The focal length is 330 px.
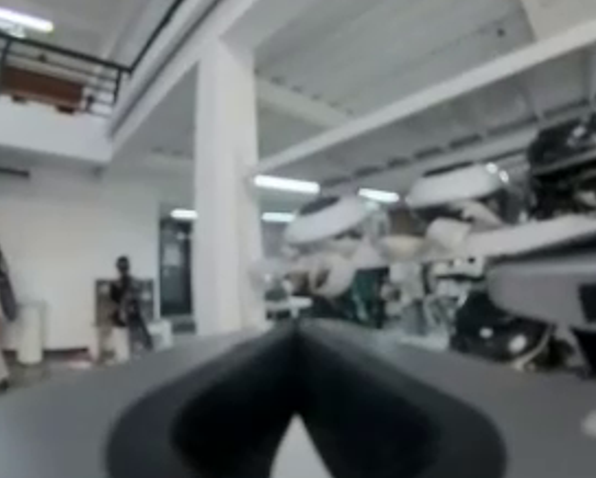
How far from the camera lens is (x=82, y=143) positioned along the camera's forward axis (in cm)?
299.7

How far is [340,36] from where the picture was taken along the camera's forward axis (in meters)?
1.949

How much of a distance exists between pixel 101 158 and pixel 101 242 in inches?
53.29

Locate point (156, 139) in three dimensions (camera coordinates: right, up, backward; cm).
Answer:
(-135.2, 90.9, -286.5)

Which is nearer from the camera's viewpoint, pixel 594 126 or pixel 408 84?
pixel 594 126

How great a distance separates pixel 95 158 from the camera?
3.114 metres

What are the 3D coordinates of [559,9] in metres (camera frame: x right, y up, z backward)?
(1.842, 1.452, -1.552)

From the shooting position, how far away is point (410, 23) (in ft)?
5.986

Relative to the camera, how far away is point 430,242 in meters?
0.776

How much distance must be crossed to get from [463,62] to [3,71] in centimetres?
466.7

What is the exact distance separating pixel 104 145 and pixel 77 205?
1132 mm

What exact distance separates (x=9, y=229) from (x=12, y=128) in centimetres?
134.7

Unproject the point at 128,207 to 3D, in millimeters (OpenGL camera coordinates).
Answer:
(-2380, 375, -4311)

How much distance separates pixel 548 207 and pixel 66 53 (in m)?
4.421

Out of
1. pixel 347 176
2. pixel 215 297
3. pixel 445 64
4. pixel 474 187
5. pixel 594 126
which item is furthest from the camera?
pixel 445 64

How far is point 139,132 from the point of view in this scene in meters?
2.654

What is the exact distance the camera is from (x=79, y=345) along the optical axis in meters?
3.786

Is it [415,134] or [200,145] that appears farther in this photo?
[200,145]

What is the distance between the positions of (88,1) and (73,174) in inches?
136.34

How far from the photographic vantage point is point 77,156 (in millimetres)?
2970

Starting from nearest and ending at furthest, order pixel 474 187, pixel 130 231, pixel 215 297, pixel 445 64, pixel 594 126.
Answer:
pixel 594 126 < pixel 474 187 < pixel 215 297 < pixel 445 64 < pixel 130 231

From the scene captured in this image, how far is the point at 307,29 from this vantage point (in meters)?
1.860
